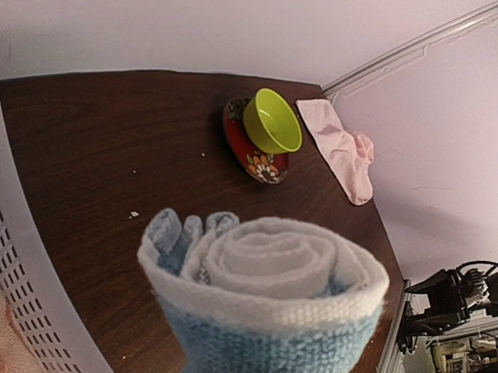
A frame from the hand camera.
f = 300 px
Answer left or right: which side of the basket at <12, 249> is the hand on in the photo?
Answer:
right
Is the gap between the gripper fingertips and the towel at <305, 326> at most 3 in, measured in a straight line?
Answer:
yes
If the basket at <12, 249> stays put, does the towel at <305, 326> need a nudge closer to the camera or farther from the camera to meet it?
Answer:
farther
